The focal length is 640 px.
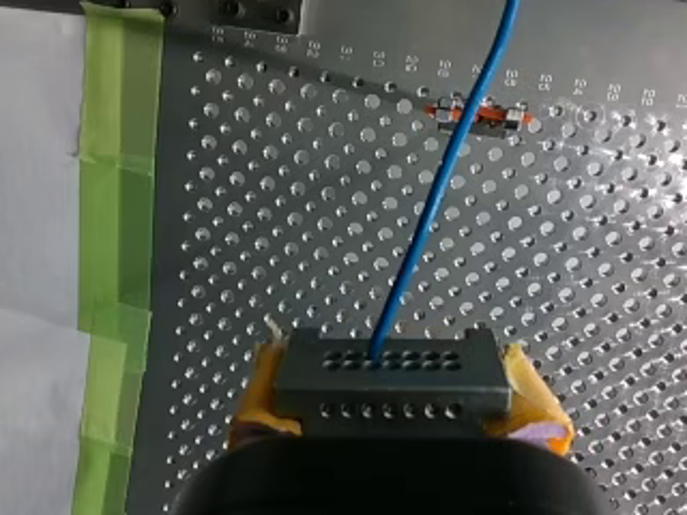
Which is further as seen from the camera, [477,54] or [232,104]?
[232,104]

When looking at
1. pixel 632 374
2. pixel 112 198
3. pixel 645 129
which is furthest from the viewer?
pixel 112 198

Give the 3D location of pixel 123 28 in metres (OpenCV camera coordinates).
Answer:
(-0.135, -0.141, 0.414)

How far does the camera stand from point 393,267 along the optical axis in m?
0.42

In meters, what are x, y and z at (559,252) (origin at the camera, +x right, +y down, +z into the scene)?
(0.135, -0.003, 0.399)

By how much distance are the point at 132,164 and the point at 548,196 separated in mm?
267

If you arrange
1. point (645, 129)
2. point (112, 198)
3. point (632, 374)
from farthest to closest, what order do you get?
1. point (112, 198)
2. point (632, 374)
3. point (645, 129)

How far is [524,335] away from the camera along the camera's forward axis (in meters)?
0.41

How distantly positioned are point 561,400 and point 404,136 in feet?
0.67

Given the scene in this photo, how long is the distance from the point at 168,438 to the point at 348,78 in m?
0.28

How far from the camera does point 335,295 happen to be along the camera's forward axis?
16.86 inches

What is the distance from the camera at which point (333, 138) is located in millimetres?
407

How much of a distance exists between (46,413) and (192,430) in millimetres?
111

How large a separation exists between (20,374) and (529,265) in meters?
0.37

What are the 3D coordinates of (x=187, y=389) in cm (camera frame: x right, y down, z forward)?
(-10.9, 9.3, 46.1)

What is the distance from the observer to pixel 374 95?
0.40 m

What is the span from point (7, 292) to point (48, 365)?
58mm

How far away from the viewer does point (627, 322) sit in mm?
401

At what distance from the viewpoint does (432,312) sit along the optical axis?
420mm

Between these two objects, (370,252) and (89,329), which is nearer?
(370,252)

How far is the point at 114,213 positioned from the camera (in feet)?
1.45

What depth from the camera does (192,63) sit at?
16.20 inches

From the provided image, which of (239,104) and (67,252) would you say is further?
(67,252)
